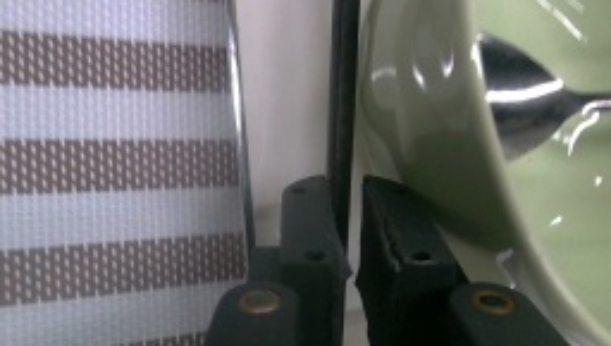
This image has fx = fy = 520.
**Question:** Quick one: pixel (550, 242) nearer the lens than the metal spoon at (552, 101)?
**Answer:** No.

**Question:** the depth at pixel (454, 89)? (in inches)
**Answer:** Roughly 3.0 in.

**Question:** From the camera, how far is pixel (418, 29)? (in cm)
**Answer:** Roughly 8.5 cm.

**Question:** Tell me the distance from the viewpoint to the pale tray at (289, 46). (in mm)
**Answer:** Roughly 133 mm.

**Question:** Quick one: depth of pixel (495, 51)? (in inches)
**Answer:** Roughly 5.1 in.

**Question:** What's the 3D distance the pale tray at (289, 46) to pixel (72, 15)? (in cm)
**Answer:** Roughly 5.1 cm.

